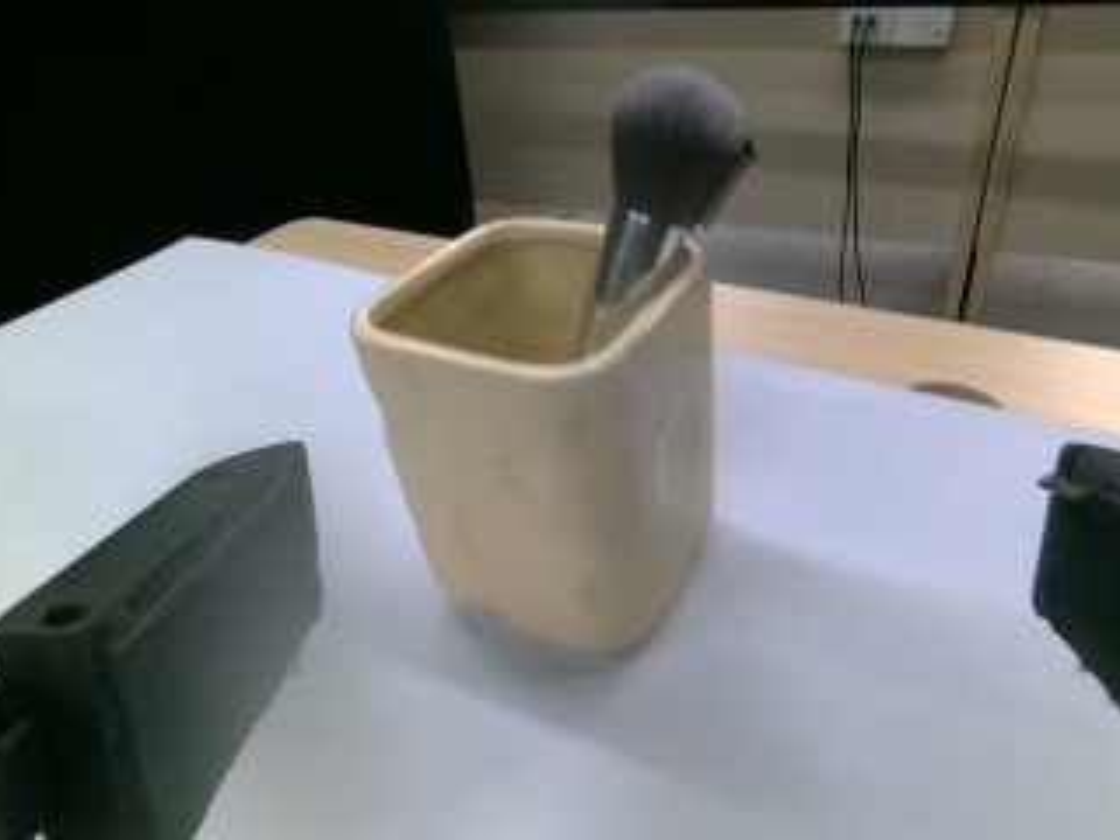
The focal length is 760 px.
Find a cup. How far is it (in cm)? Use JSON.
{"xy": [544, 435], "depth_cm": 18.0}
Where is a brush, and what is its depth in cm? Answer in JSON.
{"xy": [663, 173], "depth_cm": 19.3}
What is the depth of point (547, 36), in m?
1.434
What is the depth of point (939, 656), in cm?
22.5
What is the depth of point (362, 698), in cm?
23.3
